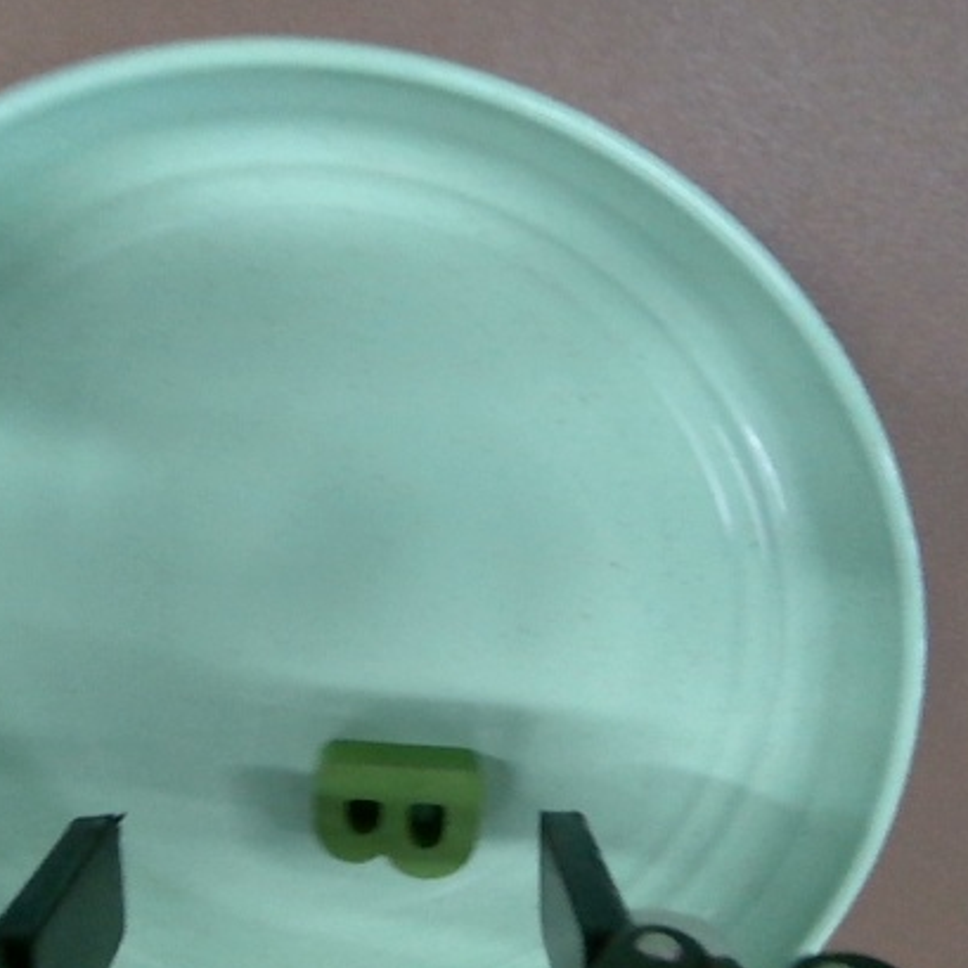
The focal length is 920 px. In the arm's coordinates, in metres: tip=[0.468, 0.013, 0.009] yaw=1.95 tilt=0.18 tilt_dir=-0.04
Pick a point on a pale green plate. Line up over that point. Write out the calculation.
Pale green plate: pixel (244, 403)
Going straight down, the gripper lands at: (331, 830)
Offset right in the image ~ -0.013 m
Offset up in the image ~ 0.078 m
Image right, in the arm's axes = (cos(yaw), sin(yaw)) = (cos(1.95), sin(1.95)) = (-0.370, 0.929)
Image up, in the arm's axes = (-sin(yaw), cos(yaw)) = (-0.929, -0.370)
Move = offset right * image right + offset up * image up = -0.013 * (-0.370, 0.929) + 0.078 * (-0.929, -0.370) = (-0.068, -0.041) m
Goal = tip + move = (0.468, 0.013) + (-0.068, -0.041) = (0.400, -0.028) m
Distance to move = sqrt((-0.068)**2 + (-0.041)**2) = 0.079 m
Lined up to begin with (within 0.02 m)? 0.079 >= 0.02, so no
